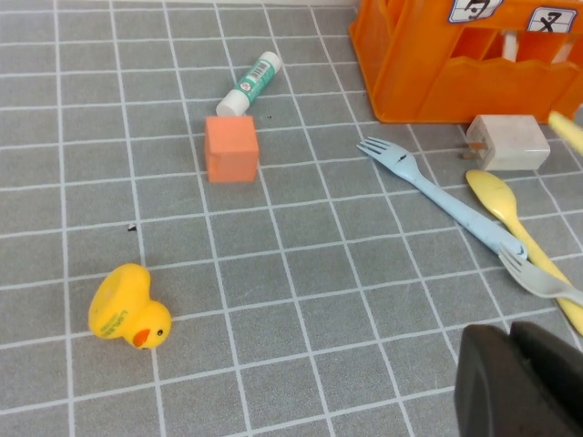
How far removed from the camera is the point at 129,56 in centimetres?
49.9

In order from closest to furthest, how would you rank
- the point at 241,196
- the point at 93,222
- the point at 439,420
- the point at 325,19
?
1. the point at 439,420
2. the point at 93,222
3. the point at 241,196
4. the point at 325,19

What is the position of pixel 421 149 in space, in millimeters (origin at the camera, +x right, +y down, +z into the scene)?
(118, -67, 489)

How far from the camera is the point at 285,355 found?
36.1 centimetres

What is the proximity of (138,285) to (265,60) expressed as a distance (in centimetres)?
25.8

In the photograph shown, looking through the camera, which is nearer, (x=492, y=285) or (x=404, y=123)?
(x=492, y=285)

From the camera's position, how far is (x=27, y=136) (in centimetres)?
43.1

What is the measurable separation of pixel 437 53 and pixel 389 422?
0.279 m

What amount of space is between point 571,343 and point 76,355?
341mm

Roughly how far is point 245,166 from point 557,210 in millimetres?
270

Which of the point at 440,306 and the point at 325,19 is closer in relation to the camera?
the point at 440,306

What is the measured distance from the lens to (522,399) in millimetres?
82

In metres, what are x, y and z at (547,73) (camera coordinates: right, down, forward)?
(0.219, -0.129, 0.470)

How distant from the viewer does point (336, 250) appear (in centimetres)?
41.4

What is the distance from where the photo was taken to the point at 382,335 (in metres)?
0.380

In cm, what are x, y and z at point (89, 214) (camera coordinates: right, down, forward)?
(-14.3, -0.8, 39.9)

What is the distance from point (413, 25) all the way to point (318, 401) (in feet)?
0.931

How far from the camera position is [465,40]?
439 mm

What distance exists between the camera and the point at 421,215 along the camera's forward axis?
1.465 feet

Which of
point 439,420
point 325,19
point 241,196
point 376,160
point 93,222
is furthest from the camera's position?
point 325,19

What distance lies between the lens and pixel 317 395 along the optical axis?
1.148 ft

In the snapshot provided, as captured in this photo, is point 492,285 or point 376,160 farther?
point 376,160
